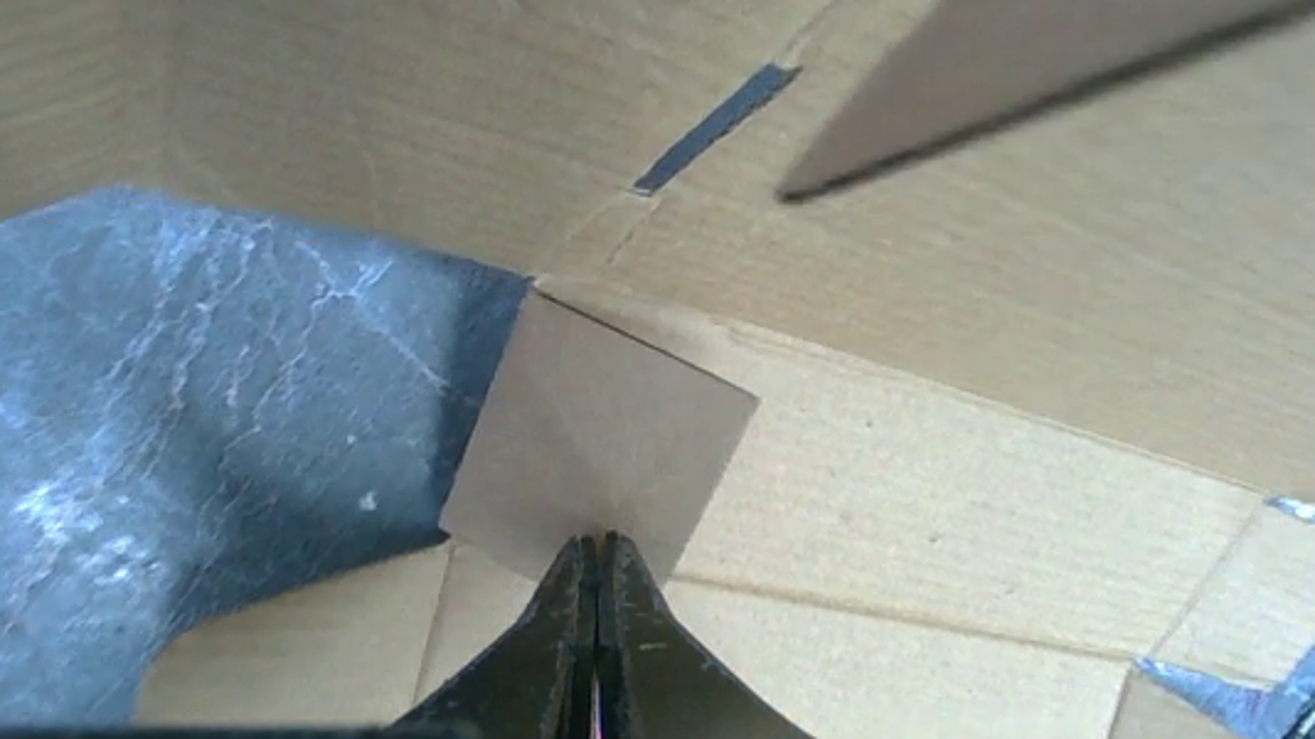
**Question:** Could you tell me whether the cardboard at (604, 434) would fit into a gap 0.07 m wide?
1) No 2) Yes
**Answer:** 2

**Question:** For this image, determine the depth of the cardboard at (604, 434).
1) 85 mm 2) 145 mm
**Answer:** 2

